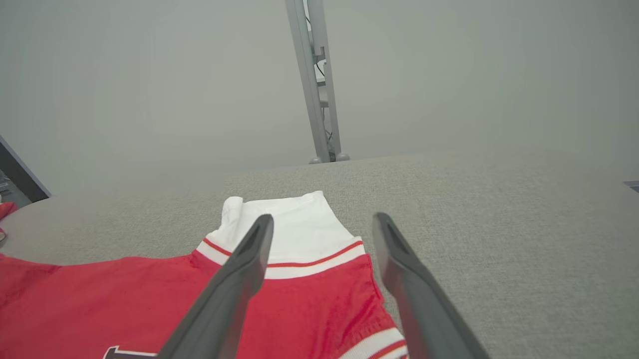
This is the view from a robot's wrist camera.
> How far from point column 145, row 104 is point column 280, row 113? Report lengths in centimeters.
36.9 centimeters.
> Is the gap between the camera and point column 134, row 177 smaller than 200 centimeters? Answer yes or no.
Yes.
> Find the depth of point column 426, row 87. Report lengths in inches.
23.2 inches.
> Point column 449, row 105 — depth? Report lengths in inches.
23.9 inches.
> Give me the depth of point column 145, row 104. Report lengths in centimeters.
65.7 centimeters.
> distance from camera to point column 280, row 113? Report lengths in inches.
25.6 inches.
